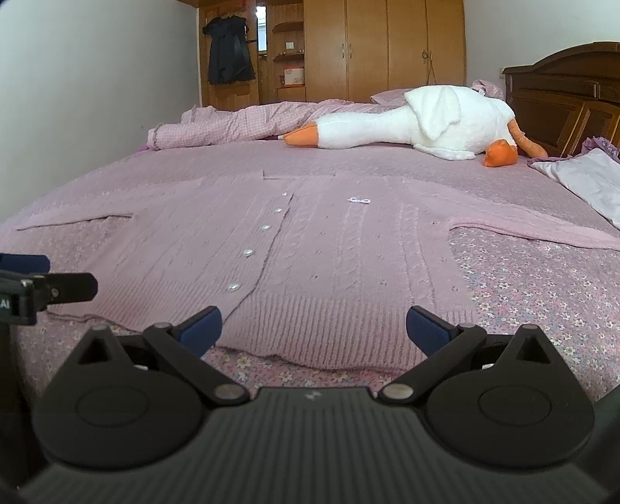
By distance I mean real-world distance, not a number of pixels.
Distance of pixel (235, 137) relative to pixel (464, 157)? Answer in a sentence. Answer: Measured in 3D, the distance from pixel (464, 157) to pixel (235, 137) is 87 cm.
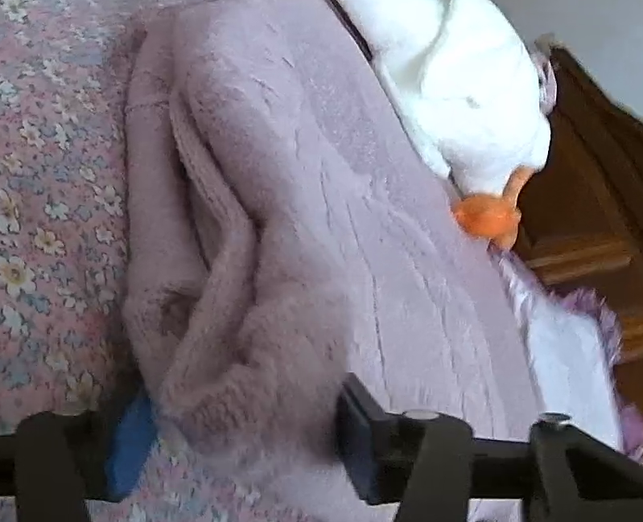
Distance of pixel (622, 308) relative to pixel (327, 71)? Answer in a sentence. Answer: Measured in 3D, the distance from pixel (327, 71) to pixel (622, 308) is 112 cm.
